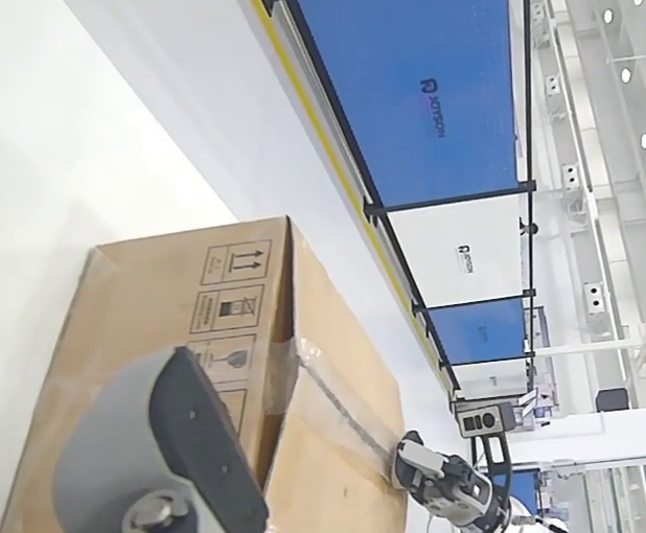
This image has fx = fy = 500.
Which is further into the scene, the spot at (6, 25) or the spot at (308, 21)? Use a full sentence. Of the two, the spot at (6, 25) and the spot at (308, 21), the farther is the spot at (308, 21).
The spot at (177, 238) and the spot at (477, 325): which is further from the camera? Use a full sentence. Looking at the spot at (177, 238) and the spot at (477, 325), the one further back is the spot at (477, 325).
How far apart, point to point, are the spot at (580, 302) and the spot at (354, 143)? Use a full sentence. The 3D distance between the spot at (580, 302) and the spot at (354, 143) comes to 16.0 feet.
